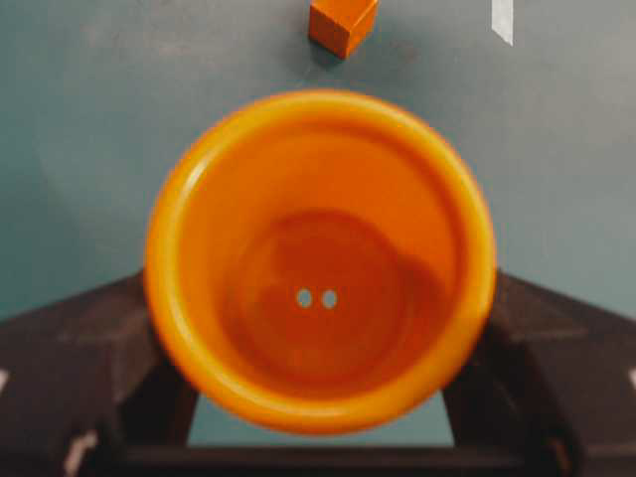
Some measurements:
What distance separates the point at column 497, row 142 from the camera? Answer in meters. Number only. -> 0.321
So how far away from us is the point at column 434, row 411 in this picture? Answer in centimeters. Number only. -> 28.0
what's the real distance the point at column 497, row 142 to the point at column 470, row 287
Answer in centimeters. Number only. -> 23.5
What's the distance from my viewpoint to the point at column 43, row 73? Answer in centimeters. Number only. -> 32.2
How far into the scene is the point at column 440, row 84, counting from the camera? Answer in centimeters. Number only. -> 33.0
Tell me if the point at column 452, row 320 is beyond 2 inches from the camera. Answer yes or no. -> Yes
